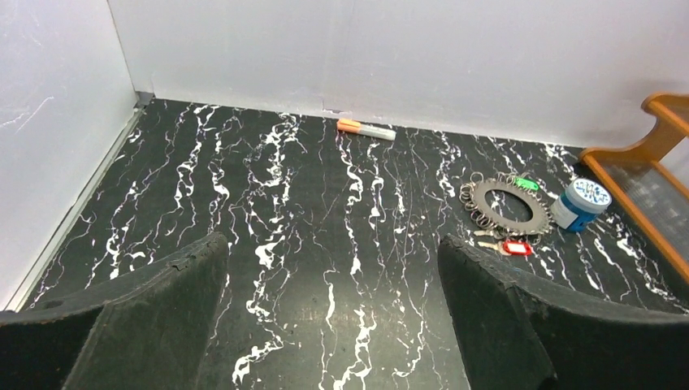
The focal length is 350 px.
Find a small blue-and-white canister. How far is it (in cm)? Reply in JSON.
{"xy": [580, 205], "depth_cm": 56.4}
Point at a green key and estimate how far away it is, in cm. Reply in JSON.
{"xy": [525, 183], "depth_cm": 67.1}
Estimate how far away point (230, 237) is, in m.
0.487
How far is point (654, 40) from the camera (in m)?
0.660
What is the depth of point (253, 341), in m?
0.396
